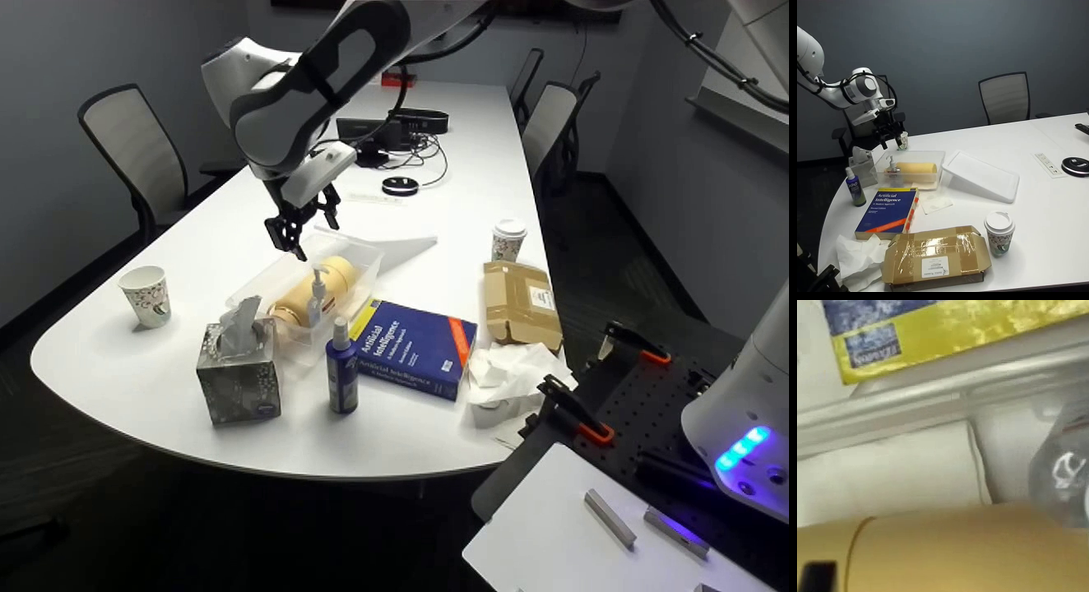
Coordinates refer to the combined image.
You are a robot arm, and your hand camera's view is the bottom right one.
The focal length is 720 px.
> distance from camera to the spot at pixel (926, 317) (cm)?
33 centimeters, roughly.
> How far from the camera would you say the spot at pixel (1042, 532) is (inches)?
Maybe 12 inches.
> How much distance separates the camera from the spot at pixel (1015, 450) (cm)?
Approximately 37 centimeters.
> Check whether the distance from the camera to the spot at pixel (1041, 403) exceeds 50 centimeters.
No
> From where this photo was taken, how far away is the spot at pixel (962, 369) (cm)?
About 35 centimeters from the camera.
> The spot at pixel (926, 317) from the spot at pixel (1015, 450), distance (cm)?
About 9 centimeters apart.
